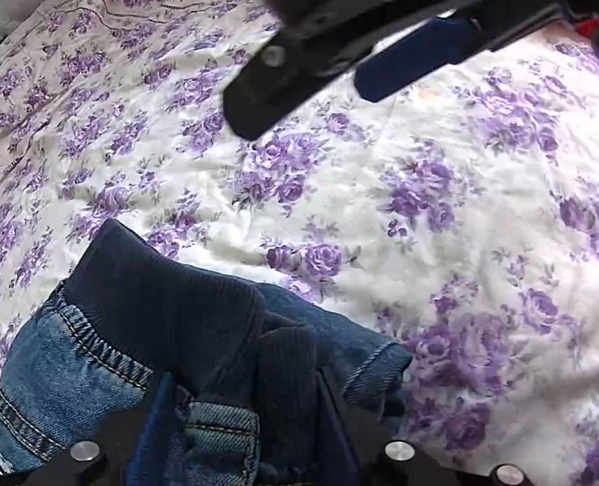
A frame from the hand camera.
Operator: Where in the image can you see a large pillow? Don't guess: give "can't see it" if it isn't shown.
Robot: can't see it
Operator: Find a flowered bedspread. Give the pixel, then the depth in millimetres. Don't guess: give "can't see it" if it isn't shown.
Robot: (372, 200), 203 mm
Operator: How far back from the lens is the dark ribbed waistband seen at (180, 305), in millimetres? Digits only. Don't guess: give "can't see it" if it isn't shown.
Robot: 115
